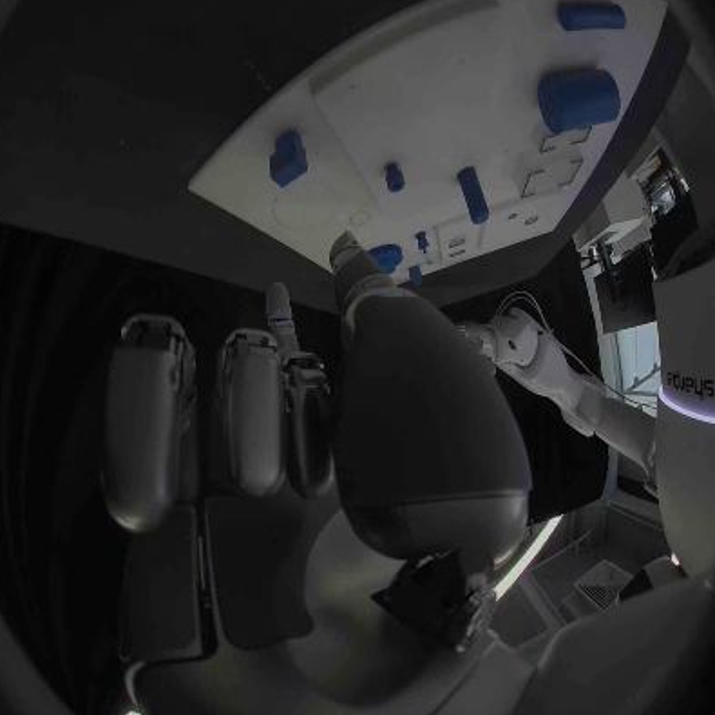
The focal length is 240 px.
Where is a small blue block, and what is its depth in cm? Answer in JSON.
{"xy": [288, 162], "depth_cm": 13.5}
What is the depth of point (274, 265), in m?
0.324
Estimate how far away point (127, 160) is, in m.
0.125
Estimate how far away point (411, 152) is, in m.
0.154
